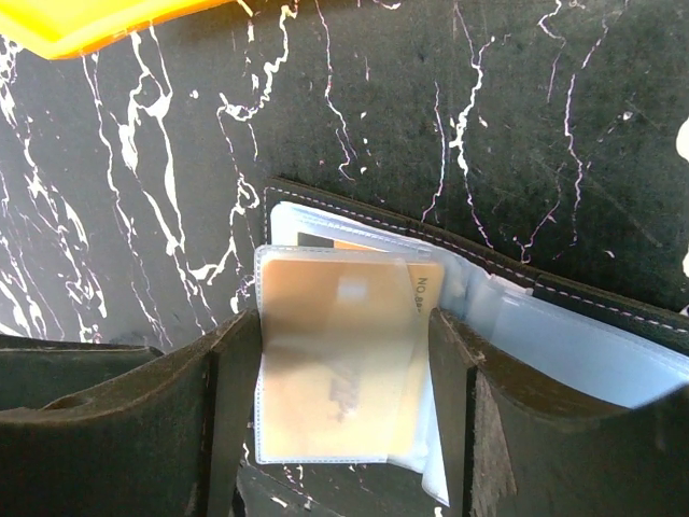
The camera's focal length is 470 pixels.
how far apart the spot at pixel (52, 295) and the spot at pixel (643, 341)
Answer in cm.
36.9 centimetres
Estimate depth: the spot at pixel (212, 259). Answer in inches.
8.4 inches
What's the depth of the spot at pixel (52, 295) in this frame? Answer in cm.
34.5 centimetres
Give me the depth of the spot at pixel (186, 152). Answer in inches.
7.6 inches
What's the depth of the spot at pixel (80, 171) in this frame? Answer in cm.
24.9 centimetres
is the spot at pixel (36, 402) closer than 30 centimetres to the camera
yes
